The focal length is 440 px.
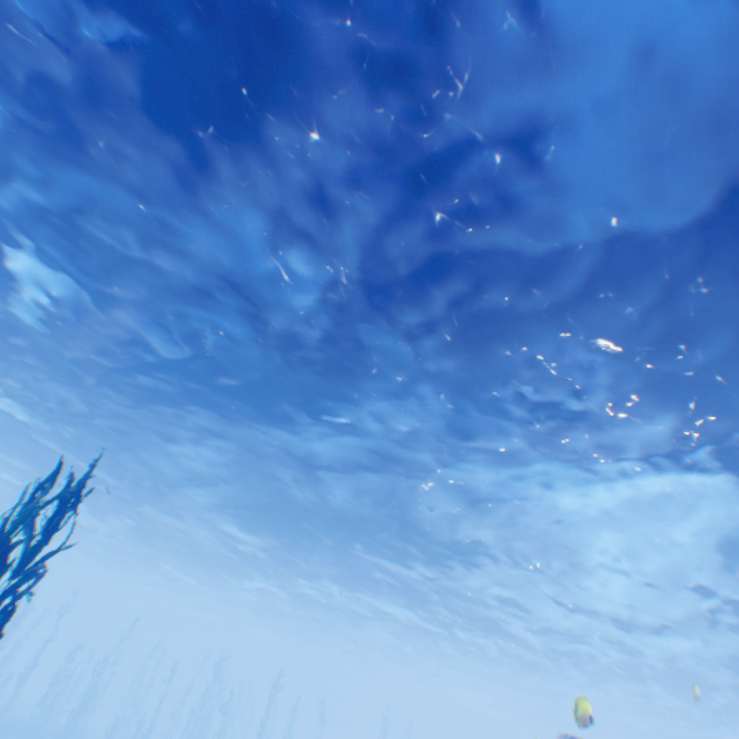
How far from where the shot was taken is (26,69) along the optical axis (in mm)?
7459

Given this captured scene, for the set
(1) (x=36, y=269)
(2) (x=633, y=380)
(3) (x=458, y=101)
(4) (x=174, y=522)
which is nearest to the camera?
(3) (x=458, y=101)

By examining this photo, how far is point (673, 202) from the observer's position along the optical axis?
21.0 ft

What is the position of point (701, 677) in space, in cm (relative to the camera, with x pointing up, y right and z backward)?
(-1632, 1757, -2345)

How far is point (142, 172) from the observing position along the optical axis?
8439 mm

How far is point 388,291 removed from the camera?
9054mm

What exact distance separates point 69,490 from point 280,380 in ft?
21.7

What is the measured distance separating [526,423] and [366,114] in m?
8.00

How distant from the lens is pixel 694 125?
5.63 metres

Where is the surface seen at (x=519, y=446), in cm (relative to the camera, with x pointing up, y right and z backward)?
(-210, 408, -1199)

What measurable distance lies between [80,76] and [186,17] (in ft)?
8.09

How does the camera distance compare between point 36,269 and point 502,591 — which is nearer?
point 36,269

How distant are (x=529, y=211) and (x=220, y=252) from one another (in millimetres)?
6264

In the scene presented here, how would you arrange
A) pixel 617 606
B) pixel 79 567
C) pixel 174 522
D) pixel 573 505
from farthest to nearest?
pixel 79 567
pixel 174 522
pixel 617 606
pixel 573 505

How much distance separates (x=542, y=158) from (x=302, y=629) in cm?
5265

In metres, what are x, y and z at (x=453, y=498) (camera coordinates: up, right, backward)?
(-4.50, 2.92, -15.35)

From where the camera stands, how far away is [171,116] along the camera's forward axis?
24.3ft

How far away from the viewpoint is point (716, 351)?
8.10 m

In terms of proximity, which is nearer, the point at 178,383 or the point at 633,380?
the point at 633,380

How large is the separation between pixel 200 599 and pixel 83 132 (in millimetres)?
54257

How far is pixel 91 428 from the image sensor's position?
1932 centimetres

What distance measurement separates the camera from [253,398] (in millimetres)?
13751

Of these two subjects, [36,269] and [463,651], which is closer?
[36,269]
